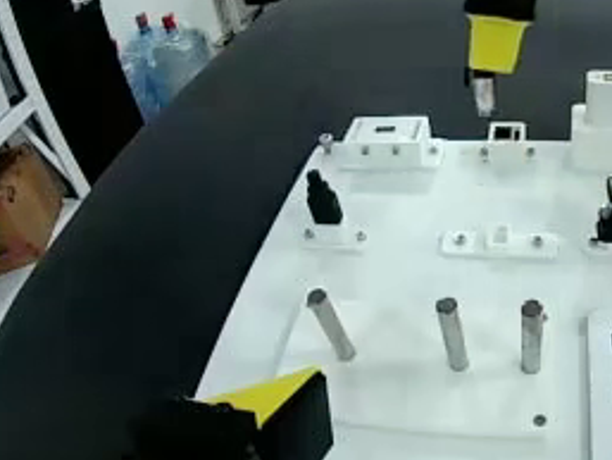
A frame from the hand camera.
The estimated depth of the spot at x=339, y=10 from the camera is 61.2 cm.
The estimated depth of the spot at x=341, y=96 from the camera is 42.0 cm.
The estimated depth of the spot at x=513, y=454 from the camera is 16.5 cm.
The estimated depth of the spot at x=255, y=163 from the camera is 37.9 cm.
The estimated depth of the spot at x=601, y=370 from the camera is 17.3 cm.
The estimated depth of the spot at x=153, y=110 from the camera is 201.0 cm.
